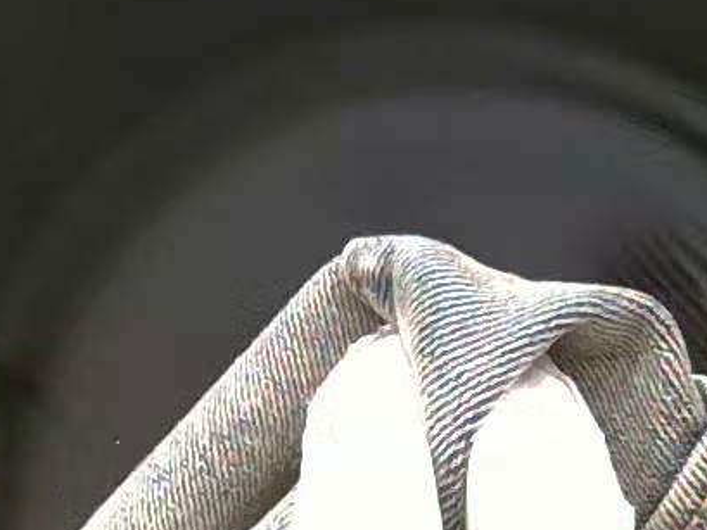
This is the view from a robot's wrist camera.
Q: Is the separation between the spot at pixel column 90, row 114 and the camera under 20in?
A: No.
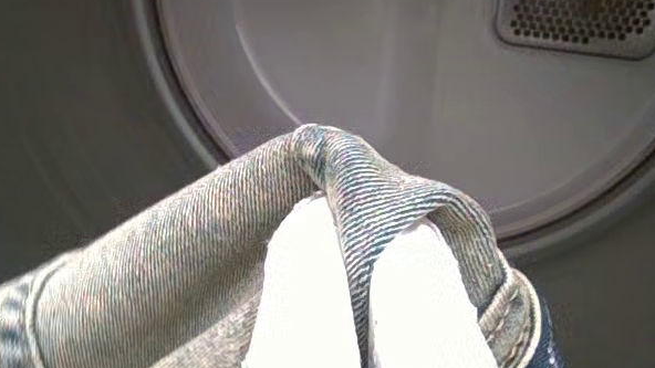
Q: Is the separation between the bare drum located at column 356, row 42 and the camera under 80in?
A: Yes.
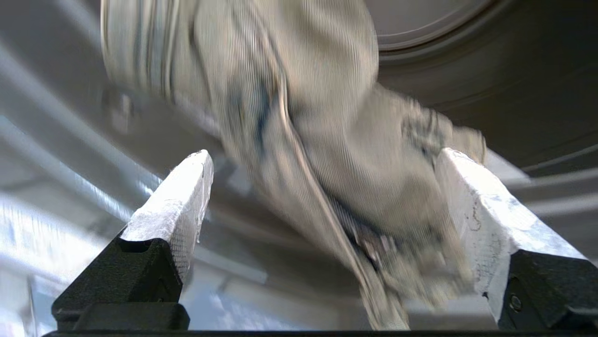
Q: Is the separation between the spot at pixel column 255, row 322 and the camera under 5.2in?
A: No.
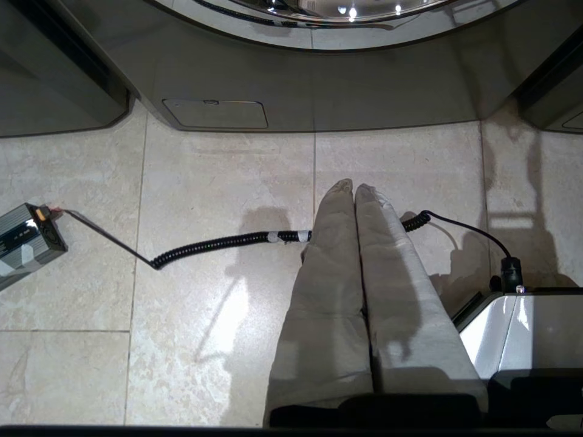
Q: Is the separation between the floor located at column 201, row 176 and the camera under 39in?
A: Yes.
